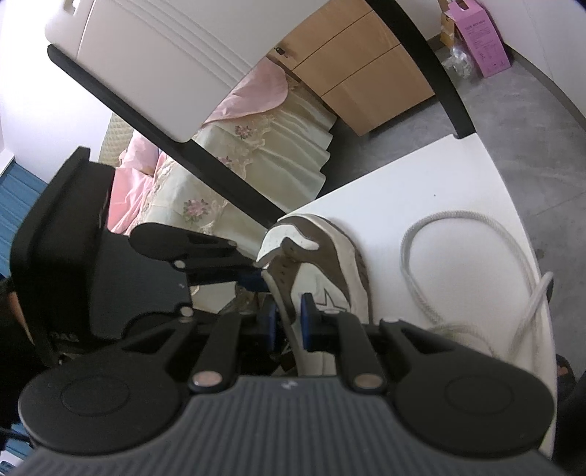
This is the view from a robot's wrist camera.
Of the pair point (363, 261) and point (509, 307), the one farther out is point (363, 261).
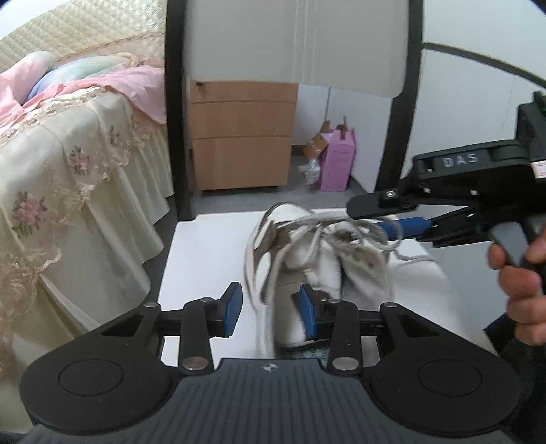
Of the pair point (356, 153) and point (416, 288), the one farther out is point (356, 153).
